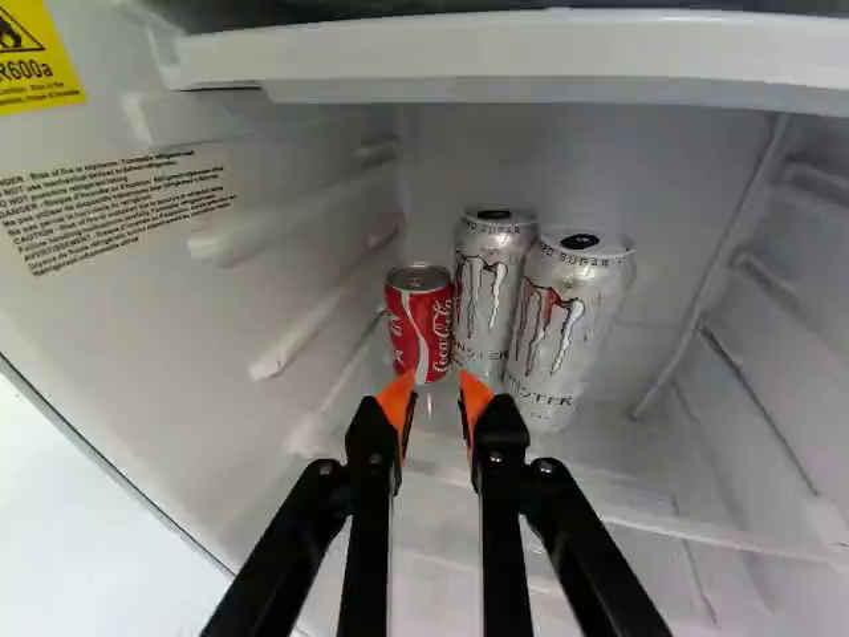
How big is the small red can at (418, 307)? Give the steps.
True size ≈ 10.5 cm
Opposite edges: (418, 264), (418, 381)
Size in pixels = 381 − 264 = 117 px
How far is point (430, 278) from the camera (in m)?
0.261
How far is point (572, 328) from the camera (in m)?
0.199
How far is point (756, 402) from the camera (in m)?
0.285
